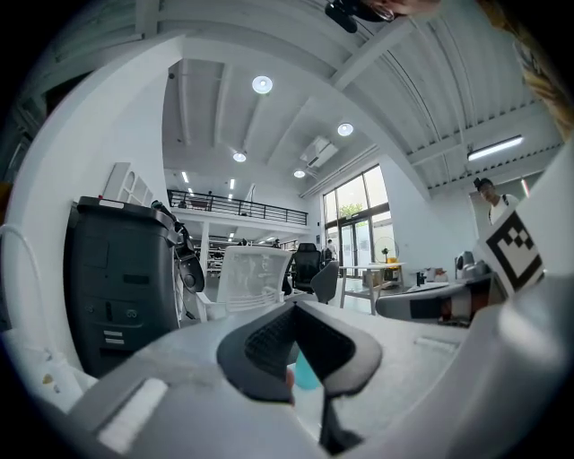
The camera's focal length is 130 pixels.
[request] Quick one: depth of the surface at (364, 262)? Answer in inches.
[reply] about 169.9 inches
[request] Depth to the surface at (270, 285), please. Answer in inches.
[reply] about 32.8 inches
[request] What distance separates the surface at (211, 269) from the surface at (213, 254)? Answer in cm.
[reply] about 63.6 centimeters
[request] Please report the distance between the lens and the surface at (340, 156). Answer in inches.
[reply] about 180.0 inches
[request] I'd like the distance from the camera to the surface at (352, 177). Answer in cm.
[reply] about 485.9 centimeters
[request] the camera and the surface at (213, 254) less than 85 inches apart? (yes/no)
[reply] no
